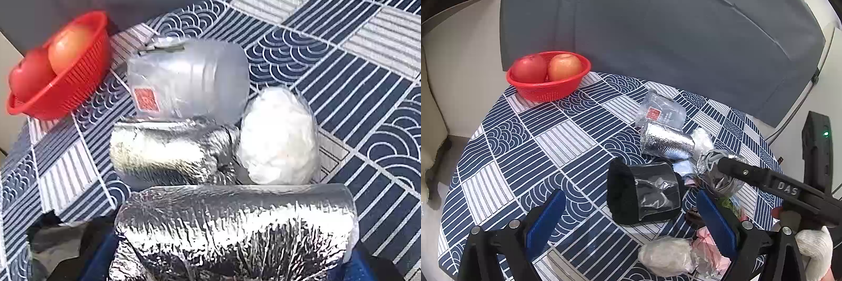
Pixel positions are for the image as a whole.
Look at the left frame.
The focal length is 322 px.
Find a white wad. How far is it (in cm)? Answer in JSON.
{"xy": [279, 139], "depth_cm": 16.5}
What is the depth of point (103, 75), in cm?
37.6
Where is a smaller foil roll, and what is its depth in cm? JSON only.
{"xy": [165, 155], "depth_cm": 18.7}
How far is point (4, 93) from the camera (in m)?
0.630
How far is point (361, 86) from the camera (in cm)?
21.3
